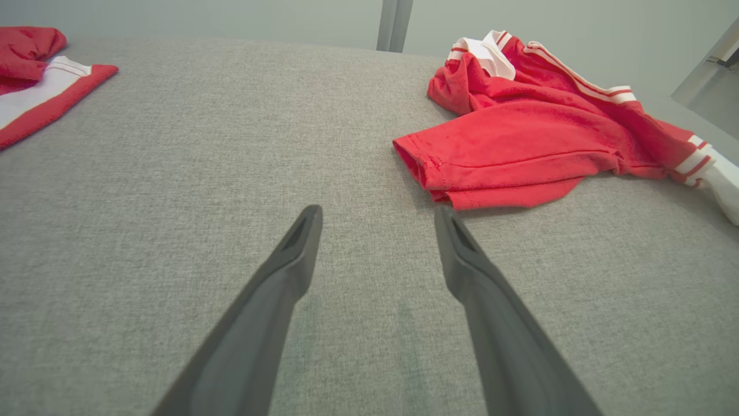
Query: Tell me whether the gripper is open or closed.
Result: It is open
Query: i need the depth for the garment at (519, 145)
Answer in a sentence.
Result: Measured from the camera, the garment at (519, 145) is 0.200 m away.
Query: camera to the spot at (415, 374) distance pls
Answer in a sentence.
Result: The estimated depth of the spot at (415, 374) from the camera is 0.129 m.
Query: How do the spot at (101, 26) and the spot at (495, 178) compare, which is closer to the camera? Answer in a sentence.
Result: The spot at (101, 26) and the spot at (495, 178) differ in depth, and the closer of them is the spot at (495, 178).
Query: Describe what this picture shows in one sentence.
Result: Two gripper fingers reach over a grey fabric surface with a crumpled red and white garment at the upper right and more red and white fabric at the left edge.
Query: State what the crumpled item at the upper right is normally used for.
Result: Wearing as clothing
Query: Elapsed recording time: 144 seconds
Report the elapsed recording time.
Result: The elapsed recording time is 144 seconds.
